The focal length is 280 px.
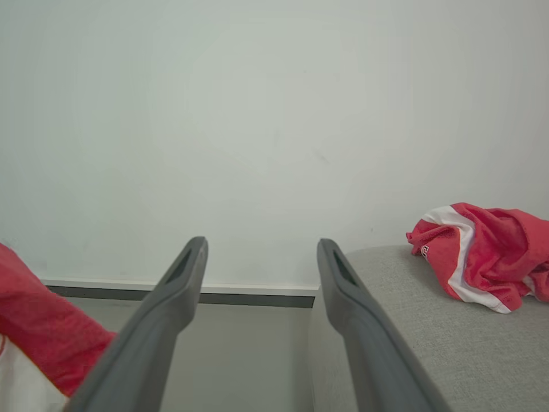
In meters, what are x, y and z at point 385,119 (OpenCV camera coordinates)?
(0.238, -0.184, 0.616)

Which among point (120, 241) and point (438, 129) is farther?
point (120, 241)

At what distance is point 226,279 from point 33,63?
0.682m

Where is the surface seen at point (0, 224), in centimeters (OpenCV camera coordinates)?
(-78.5, 5.0, 73.7)

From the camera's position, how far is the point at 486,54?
567 mm

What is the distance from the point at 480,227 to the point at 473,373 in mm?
160

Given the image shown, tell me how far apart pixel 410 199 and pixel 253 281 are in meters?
0.465

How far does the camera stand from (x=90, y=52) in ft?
1.925

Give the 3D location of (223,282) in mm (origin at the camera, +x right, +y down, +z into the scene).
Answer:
(-150, 223, 783)

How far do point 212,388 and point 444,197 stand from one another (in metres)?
0.692

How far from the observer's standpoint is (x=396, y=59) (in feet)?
1.894

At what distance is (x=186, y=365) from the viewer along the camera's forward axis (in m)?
0.613

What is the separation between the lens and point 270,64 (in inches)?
23.13

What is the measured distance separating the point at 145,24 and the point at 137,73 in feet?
0.308

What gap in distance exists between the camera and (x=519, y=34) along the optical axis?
21.73 inches

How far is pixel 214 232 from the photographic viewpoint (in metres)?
0.724

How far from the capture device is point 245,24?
566mm

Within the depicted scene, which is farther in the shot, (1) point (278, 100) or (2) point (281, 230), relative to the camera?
(2) point (281, 230)

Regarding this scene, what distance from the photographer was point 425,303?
317 millimetres

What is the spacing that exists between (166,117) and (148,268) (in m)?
0.422
